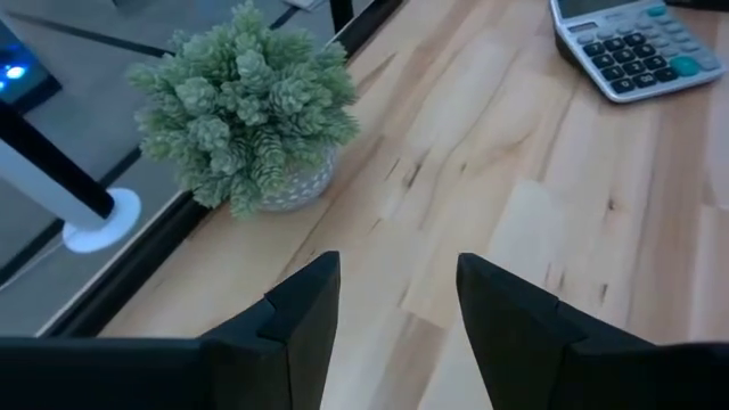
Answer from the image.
Suppose a camera move to centre the small potted green plant at [244, 119] is too small. Which side of centre will the small potted green plant at [244, 119] still be on, left or right?
=> Left.
The arm must reach the calculator at [621, 38], starting from the small potted green plant at [244, 119]; which direction across the image is that, left or right?
=> Right.
To measure how far the calculator at [621, 38] is from the gripper, holding the tape's zero end at the gripper, which way would the tape run as seen from the camera, right or left?
=> Right.
If a second camera were placed far out along the first camera's view direction, facing back at it, which object would it see as more distant, the calculator at [621, 38] or the small potted green plant at [244, 119]?
=> The small potted green plant.
